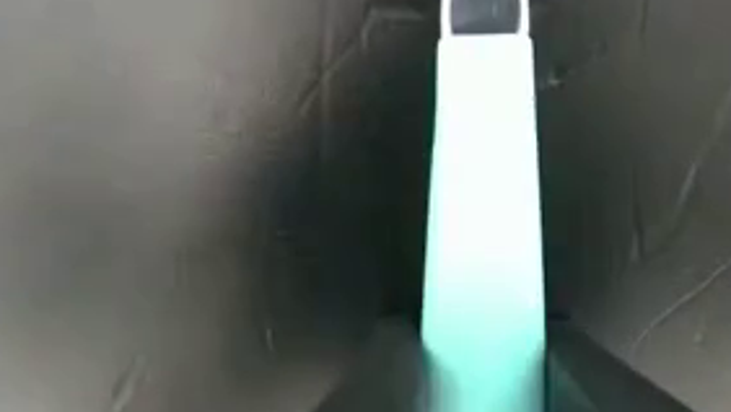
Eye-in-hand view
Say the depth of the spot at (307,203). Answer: Roughly 95 mm from the viewpoint.
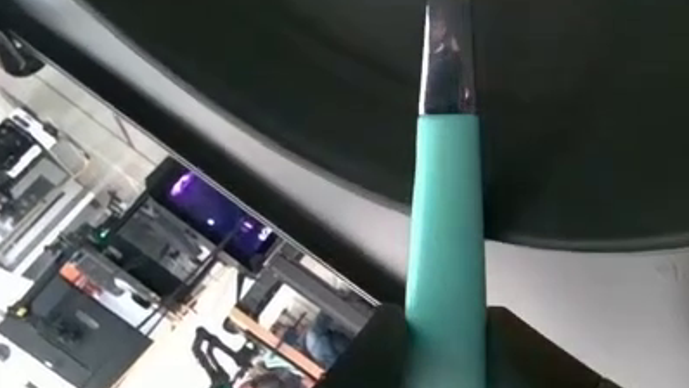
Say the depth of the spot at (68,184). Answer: Roughly 5700 mm from the viewpoint.
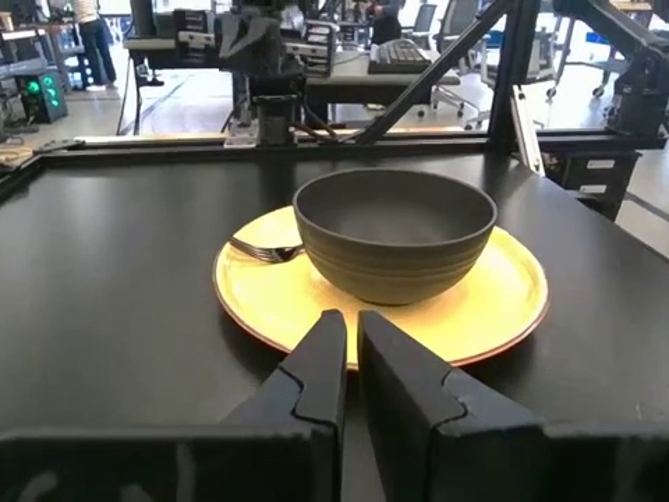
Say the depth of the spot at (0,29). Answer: Roughly 3513 mm from the viewpoint.
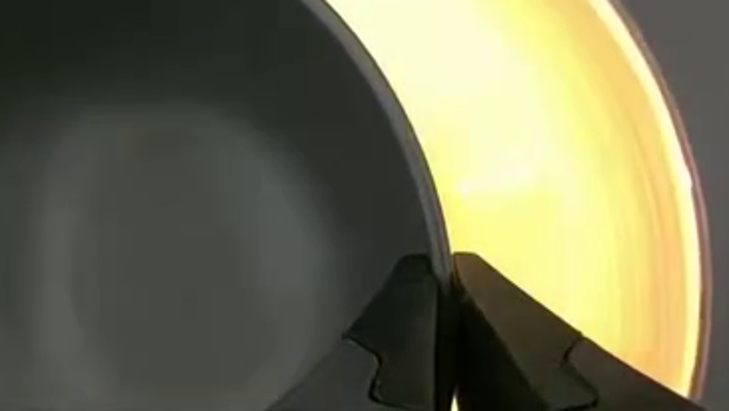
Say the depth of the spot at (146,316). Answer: Roughly 166 mm from the viewpoint.
